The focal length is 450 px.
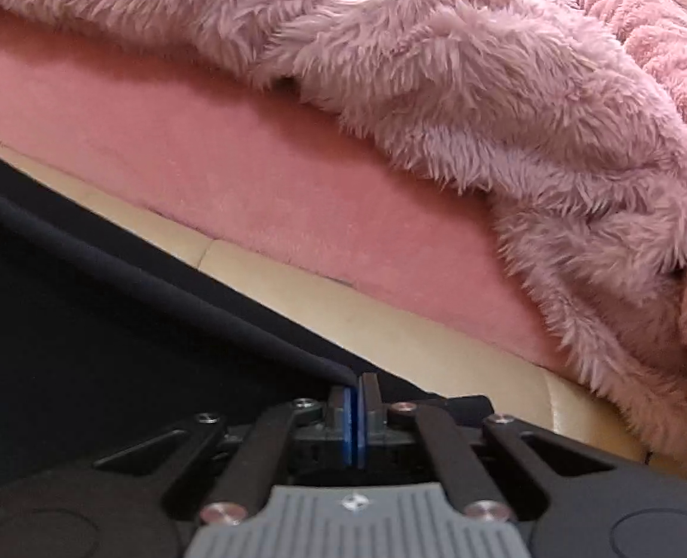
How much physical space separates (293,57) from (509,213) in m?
0.144

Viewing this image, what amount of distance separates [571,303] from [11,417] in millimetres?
274

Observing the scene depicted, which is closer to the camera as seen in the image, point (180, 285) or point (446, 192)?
point (180, 285)

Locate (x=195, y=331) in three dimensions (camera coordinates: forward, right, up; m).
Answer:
(0.152, -0.053, -0.019)

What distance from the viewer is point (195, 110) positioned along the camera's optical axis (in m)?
0.219

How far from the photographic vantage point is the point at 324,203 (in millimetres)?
225

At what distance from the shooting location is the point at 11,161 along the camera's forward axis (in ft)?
0.585

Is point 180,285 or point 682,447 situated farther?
point 682,447

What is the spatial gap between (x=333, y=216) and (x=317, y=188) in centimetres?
1.7

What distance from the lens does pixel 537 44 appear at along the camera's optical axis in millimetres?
187

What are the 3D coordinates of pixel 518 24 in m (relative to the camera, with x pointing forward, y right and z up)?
(0.188, 0.088, 0.130)

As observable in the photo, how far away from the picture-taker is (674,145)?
187mm

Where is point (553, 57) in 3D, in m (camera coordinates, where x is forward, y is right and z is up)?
(0.187, 0.105, 0.112)

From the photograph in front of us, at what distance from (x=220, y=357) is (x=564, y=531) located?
0.128 m

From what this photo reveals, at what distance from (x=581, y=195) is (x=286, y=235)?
0.155 m

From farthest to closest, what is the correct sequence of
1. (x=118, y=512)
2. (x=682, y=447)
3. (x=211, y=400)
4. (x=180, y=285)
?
1. (x=682, y=447)
2. (x=180, y=285)
3. (x=211, y=400)
4. (x=118, y=512)

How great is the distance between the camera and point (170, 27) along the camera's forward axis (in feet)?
0.642

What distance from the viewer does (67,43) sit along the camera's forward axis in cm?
20.1

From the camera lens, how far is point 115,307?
155mm

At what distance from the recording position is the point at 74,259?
149 mm

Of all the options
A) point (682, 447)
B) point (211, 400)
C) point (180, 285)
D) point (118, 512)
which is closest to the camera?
point (118, 512)

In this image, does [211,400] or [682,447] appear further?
[682,447]

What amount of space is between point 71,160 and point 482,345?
235 millimetres
